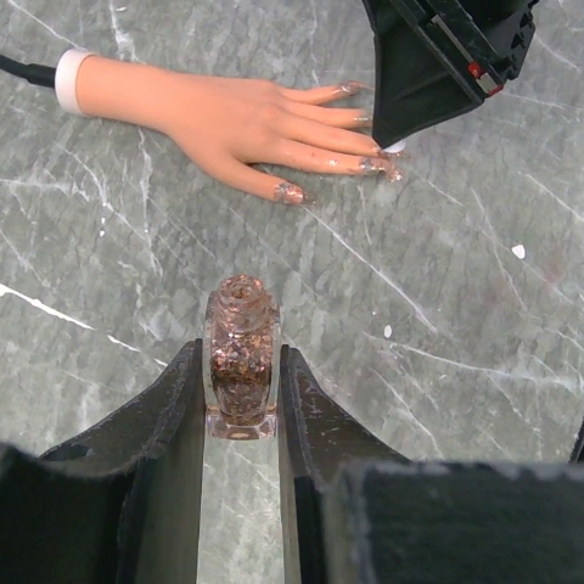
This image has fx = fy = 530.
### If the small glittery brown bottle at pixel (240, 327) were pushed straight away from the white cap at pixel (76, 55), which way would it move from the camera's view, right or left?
right

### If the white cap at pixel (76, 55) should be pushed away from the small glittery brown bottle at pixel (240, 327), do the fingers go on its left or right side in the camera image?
right

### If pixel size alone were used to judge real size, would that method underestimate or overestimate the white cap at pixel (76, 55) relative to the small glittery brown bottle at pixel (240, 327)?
underestimate

